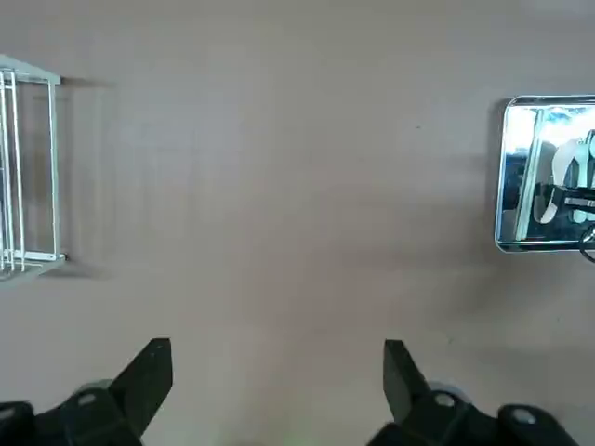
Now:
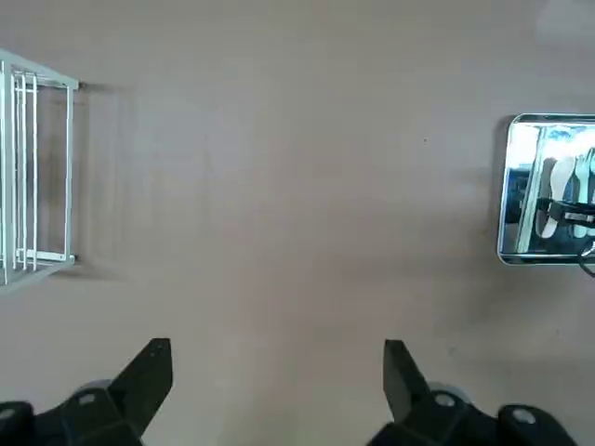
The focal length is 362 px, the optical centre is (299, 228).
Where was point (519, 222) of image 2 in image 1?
[516, 208]
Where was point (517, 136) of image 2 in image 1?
[513, 119]
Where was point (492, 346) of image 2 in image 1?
[491, 335]
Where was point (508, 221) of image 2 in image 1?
[505, 208]
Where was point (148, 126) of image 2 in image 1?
[133, 121]
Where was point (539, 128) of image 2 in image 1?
[536, 111]
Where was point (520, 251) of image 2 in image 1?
[518, 238]
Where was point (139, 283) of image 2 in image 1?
[131, 281]
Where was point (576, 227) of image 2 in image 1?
[576, 212]
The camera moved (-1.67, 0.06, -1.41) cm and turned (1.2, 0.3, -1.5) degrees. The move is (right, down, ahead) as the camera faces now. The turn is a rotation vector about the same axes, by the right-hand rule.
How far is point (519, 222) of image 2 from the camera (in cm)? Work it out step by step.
In image 1: (516, 208)
Lens distortion: small
Without the rotation = (516, 208) rotated by (-1.2, -0.3, 1.5) degrees = (514, 221)
Disparity in x = 514 − 519 = -5 px, too small to triangulate
Depth by eye ≈ 64.3 cm
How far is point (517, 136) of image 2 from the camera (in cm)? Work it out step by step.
In image 1: (513, 119)
Lens distortion: small
Without the rotation = (513, 119) rotated by (-1.2, -0.3, 1.5) degrees = (512, 133)
Disparity in x = 512 − 517 = -5 px, too small to triangulate
Depth by eye ≈ 62.3 cm
